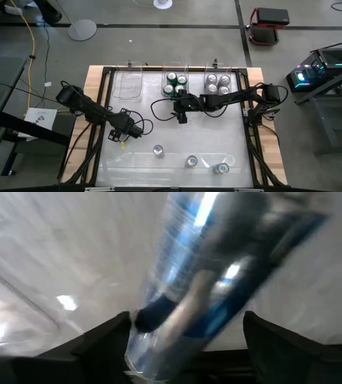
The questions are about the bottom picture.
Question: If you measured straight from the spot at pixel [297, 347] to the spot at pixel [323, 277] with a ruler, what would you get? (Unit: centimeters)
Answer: My estimate is 8.3 cm.

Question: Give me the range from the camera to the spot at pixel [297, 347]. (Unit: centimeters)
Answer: Its depth is about 6.4 cm.

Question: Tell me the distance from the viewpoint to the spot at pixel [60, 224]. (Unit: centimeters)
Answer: Estimated at 11.4 cm.

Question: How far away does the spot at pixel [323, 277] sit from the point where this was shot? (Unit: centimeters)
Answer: Close to 11.7 cm.

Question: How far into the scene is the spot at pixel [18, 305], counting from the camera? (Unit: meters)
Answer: I'd estimate 0.182 m.

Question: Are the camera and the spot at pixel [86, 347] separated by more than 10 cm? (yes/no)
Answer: no

